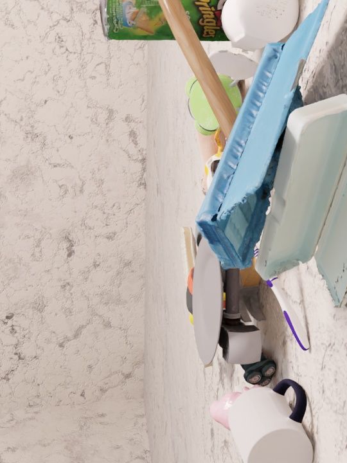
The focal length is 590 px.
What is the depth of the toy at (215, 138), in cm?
100.1
